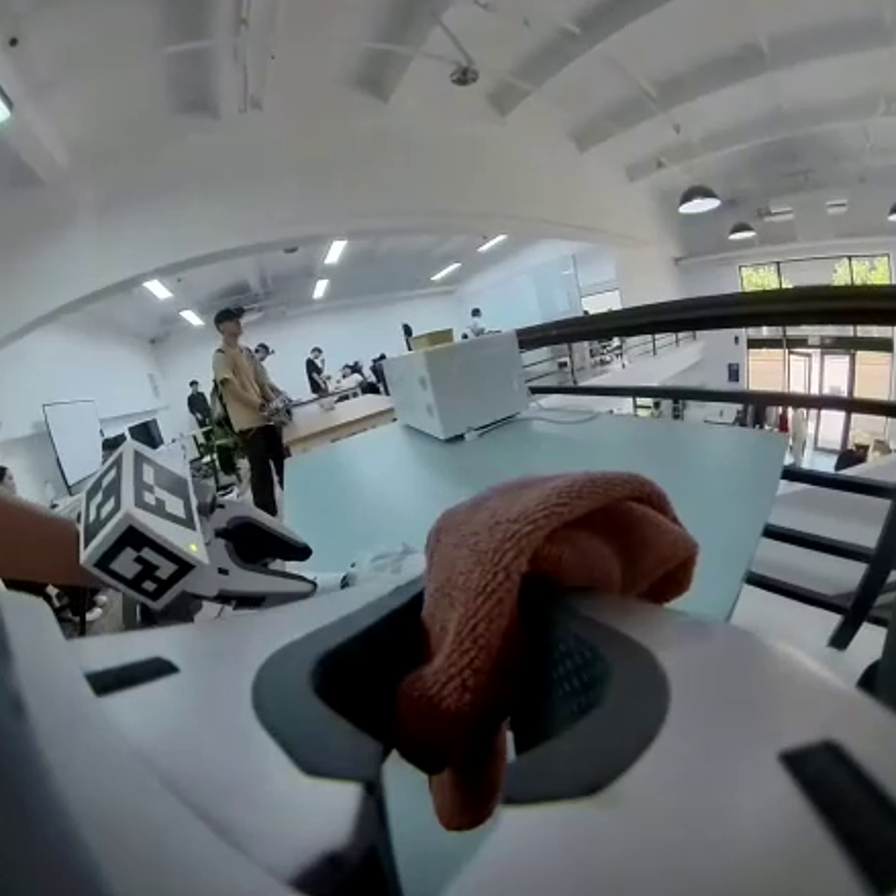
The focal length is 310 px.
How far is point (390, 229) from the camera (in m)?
2.54
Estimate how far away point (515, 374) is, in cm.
87.8
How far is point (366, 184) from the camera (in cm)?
230.9
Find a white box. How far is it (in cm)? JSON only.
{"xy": [468, 384], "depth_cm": 81.0}
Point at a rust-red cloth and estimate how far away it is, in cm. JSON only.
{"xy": [609, 533], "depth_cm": 9.5}
